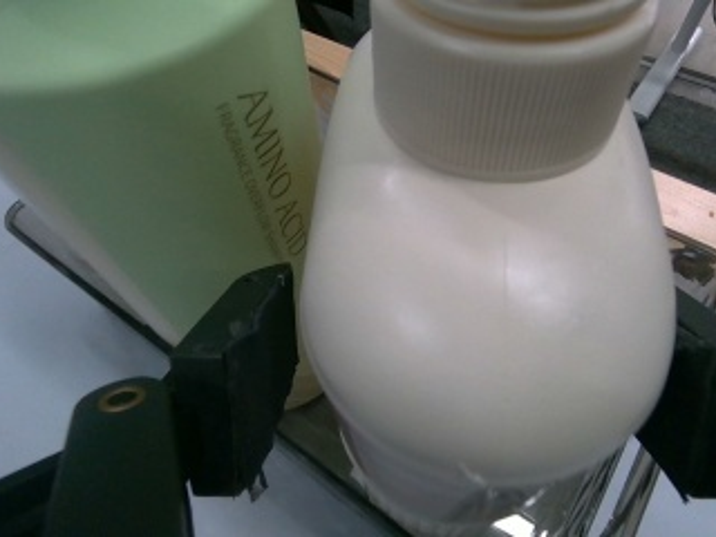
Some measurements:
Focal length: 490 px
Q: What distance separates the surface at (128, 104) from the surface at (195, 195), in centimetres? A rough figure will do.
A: 3 centimetres
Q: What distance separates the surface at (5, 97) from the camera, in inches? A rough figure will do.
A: 3 inches
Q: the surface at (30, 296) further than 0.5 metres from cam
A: no
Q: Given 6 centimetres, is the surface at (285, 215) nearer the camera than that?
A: no
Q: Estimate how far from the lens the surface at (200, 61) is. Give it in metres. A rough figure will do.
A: 0.09 metres
